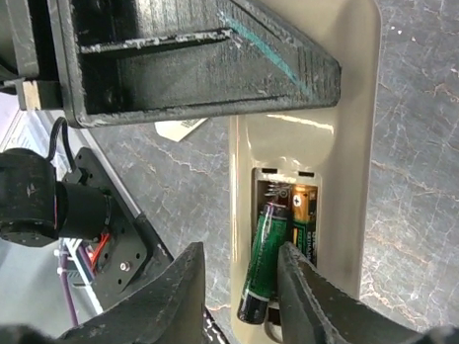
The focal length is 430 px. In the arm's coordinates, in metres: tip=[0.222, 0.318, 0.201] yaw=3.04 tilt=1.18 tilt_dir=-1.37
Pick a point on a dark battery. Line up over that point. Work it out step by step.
Dark battery: pixel (273, 220)
Where the gripper would land: (247, 250)
Error right in the image ~ 0.013 m
Error up in the image ~ 0.009 m
Image right, in the arm's axes = (cos(yaw), sin(yaw)) = (cos(3.04), sin(3.04)) = (-0.995, 0.101)
Image up, in the arm's axes = (-sin(yaw), cos(yaw)) = (-0.101, -0.995)
Move = error right * image right + error up * image up = 0.013 * (-0.995, 0.101) + 0.009 * (-0.101, -0.995) = (-0.014, -0.008) m
Target = tip + move = (0.222, 0.318) + (-0.014, -0.008) = (0.208, 0.310) m
Length of the move = sqrt((-0.014)**2 + (-0.008)**2) = 0.016 m
Lined up already (within 0.02 m)? 0.016 < 0.02, so yes
